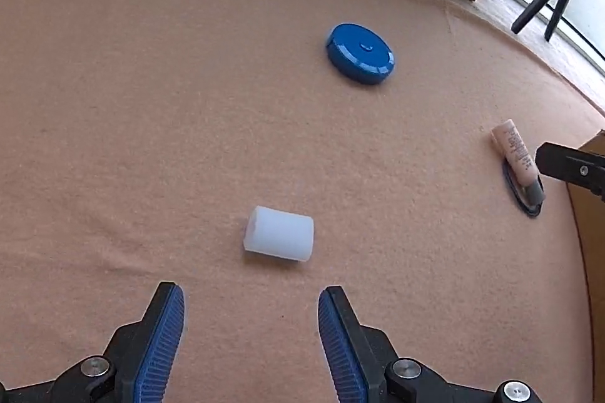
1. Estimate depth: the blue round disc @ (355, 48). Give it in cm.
24.0
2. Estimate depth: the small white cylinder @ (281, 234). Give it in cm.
16.8
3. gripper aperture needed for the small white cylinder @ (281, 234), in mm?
20
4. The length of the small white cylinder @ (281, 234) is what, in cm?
3.1
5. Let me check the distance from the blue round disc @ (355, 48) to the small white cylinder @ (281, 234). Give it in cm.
14.7
